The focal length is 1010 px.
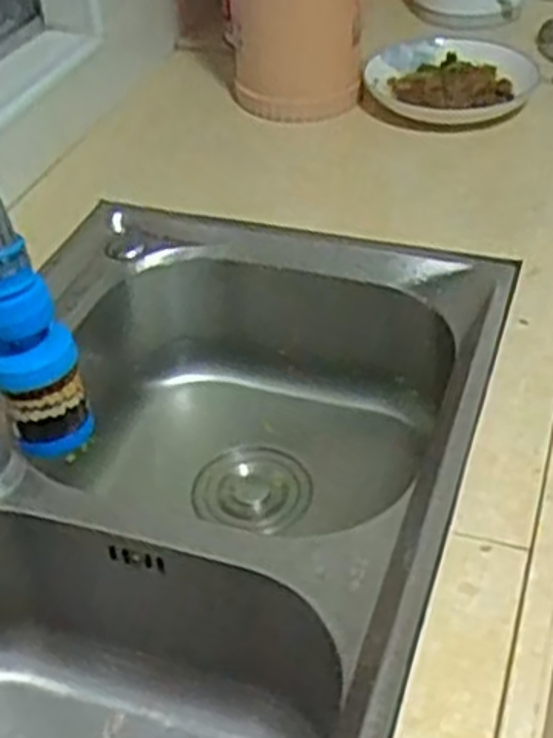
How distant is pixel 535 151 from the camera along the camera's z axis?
1075 millimetres

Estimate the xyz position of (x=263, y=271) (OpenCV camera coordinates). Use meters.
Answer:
(-0.013, -0.097, 0.997)

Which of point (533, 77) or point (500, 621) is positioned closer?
point (500, 621)

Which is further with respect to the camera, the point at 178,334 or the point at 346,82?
the point at 346,82

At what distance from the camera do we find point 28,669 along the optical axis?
80.3 cm

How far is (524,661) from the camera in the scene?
0.585 metres

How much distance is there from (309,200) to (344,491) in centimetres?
31.3

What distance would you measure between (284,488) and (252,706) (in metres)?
0.213

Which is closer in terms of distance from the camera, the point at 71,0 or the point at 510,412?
the point at 510,412

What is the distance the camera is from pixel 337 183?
1055 mm

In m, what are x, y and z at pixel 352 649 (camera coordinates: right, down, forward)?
(0.048, 0.175, 0.640)

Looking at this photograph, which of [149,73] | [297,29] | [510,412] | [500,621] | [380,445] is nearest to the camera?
[500,621]

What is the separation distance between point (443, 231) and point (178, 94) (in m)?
0.440

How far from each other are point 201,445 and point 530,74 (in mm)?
605

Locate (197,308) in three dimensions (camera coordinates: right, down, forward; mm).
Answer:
(-80, -62, 1019)

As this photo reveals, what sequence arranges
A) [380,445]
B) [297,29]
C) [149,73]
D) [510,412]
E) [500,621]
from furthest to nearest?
[149,73] → [297,29] → [380,445] → [510,412] → [500,621]

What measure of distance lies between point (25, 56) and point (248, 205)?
12.43 inches

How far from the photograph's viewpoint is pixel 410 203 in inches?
39.73

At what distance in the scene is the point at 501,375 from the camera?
78.7 centimetres

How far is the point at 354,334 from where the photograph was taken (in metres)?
0.992

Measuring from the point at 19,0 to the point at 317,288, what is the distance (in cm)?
53.3

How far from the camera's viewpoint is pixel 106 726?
0.790m

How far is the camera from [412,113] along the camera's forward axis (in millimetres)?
1126
